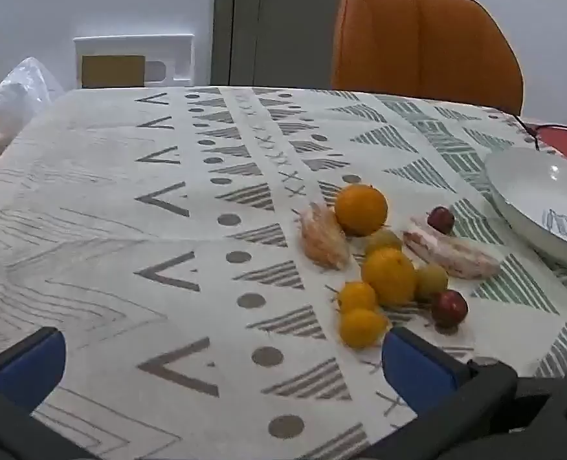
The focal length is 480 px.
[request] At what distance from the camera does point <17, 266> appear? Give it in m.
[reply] 0.296 meters
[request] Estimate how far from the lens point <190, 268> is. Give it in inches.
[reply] 12.7 inches
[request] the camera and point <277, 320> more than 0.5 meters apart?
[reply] no
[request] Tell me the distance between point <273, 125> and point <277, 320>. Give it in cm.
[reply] 29.7 centimeters
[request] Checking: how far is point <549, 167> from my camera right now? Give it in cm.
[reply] 48.3 centimeters
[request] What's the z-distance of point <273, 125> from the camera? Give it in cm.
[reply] 53.5 centimeters
